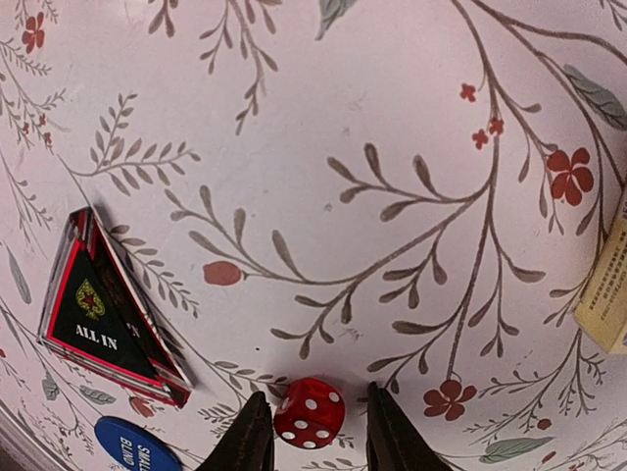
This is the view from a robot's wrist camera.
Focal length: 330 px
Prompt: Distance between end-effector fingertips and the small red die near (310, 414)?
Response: About 9 mm straight-line.

